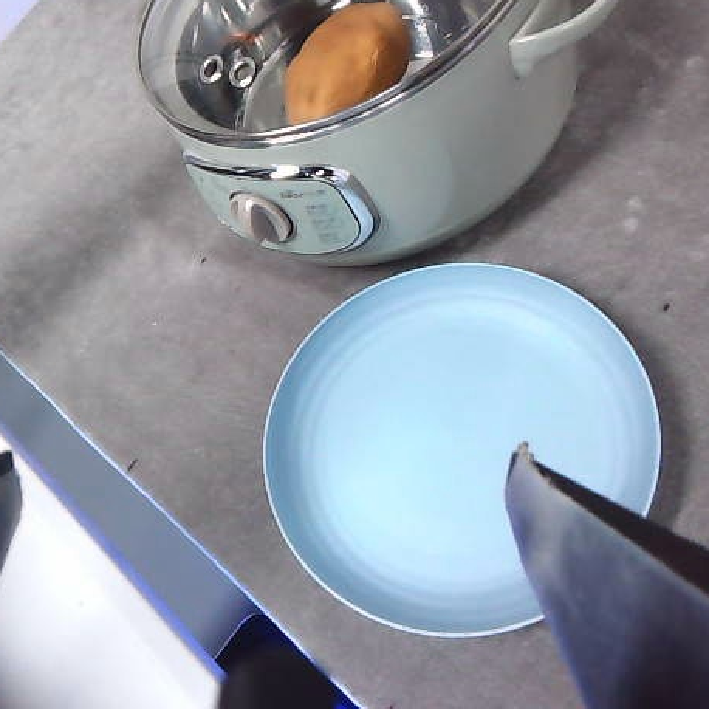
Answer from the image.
Should you shift left or right to be lined up with the potato at (347, 59)? Right.
Estimate the vertical offset, in the tool frame, from the end-effector axis to the potato at (347, 59). 0.075 metres up.
I want to know how far the potato at (347, 59) is from the camera. 0.401 metres.
